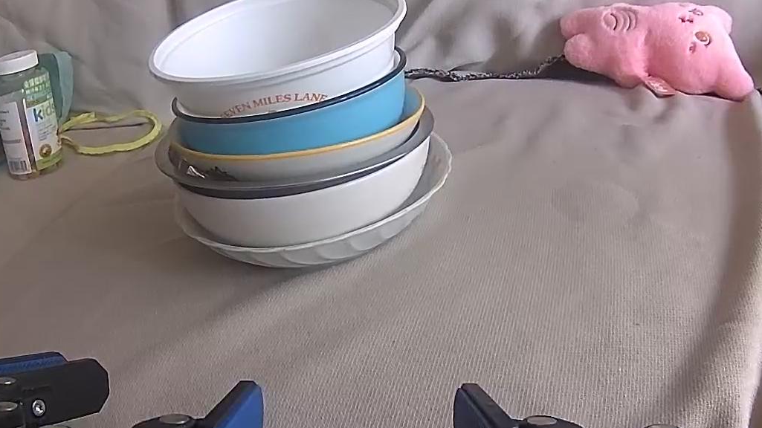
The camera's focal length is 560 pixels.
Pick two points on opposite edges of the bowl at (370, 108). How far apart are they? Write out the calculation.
True size ≈ 13.2 cm
Opposite edges: (178, 139), (405, 89)
Size in pixels = √((405 - 178)² + (139 - 89)²) = 232 px
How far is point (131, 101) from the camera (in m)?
0.81
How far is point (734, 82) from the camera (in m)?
0.52
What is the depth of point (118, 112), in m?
0.82
